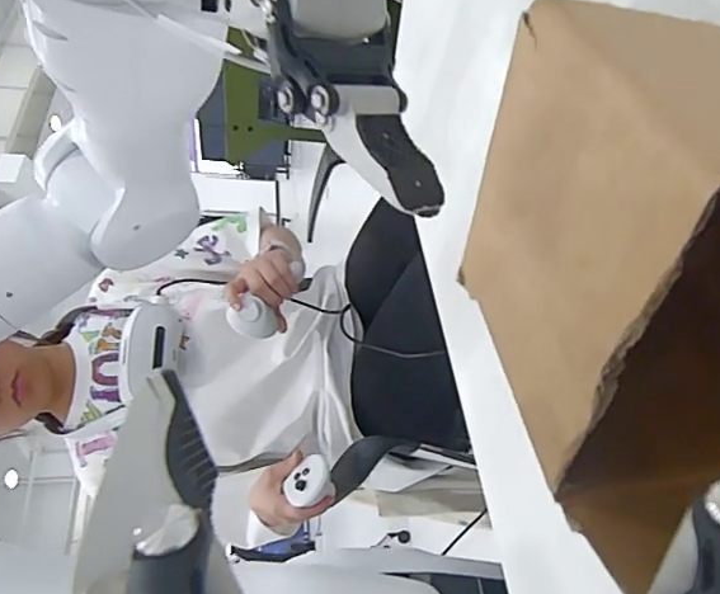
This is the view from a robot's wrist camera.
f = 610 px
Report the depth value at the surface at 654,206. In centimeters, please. It's roughly 9.2cm from the lens.
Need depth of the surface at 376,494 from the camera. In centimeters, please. The depth is 97.7cm.
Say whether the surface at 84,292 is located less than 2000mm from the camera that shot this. yes
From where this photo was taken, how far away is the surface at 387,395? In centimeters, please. That's 81.2cm.
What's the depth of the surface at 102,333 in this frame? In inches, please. Depth: 37.2in.
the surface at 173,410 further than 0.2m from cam no
